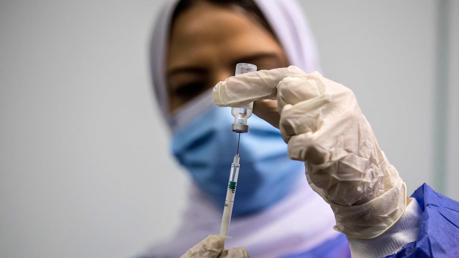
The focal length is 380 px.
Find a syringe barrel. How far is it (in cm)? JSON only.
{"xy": [230, 198], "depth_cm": 26.0}
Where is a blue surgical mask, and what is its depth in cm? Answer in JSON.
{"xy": [219, 152], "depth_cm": 36.2}
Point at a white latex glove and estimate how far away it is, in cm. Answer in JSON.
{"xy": [327, 144], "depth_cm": 20.4}
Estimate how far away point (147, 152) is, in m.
0.434
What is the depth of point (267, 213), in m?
0.378
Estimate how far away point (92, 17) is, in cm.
44.2
